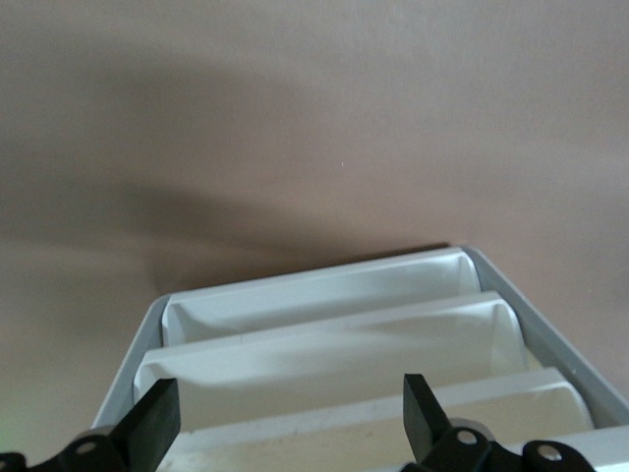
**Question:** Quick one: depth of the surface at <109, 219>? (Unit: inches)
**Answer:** about 11.5 in

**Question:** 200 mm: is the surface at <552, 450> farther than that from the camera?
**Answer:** no

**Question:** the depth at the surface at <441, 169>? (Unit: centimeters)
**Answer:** about 30.3 cm

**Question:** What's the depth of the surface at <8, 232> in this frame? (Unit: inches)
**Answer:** about 11.4 in

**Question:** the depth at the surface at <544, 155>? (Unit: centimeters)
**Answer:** about 30.7 cm

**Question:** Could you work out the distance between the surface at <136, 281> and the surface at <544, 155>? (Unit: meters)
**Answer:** about 0.355 m

